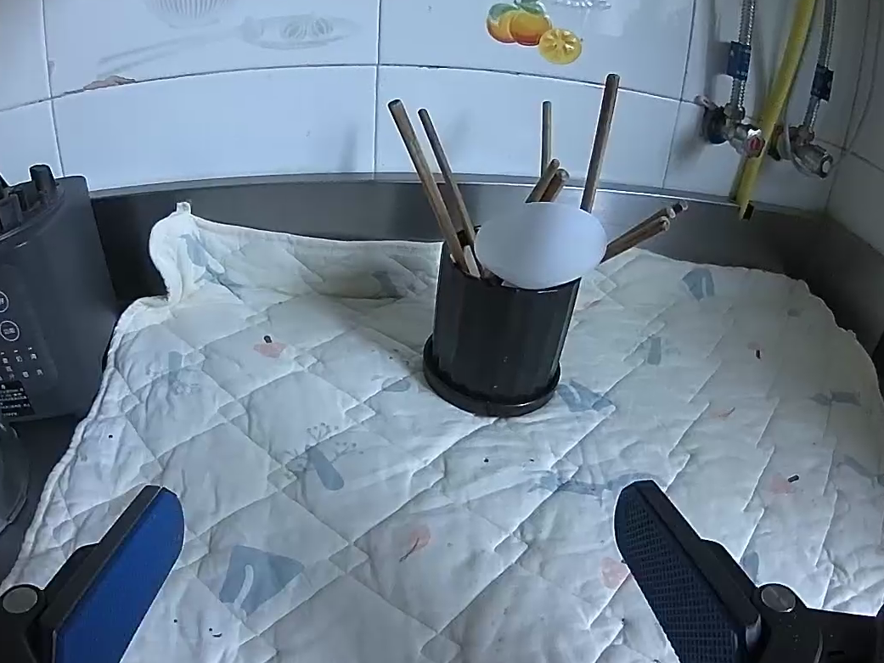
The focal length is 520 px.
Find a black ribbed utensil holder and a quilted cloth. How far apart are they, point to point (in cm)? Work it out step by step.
Black ribbed utensil holder: pixel (492, 351), depth ~ 37.1 cm
Quilted cloth: pixel (397, 635), depth ~ 24.9 cm
Offset across the image ~ 16.4 cm
Depth offset = 37.1 - 24.9 = 12.2 cm
Straight-line distance = sqrt(offset across the image**2 + depth offset**2) = sqrt(16.4**2 + 12.2**2) = 20.4 cm
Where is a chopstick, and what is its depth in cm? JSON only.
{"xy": [596, 160], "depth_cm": 29.6}
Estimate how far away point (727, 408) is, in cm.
40.1
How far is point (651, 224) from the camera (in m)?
0.250
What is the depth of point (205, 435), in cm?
36.1
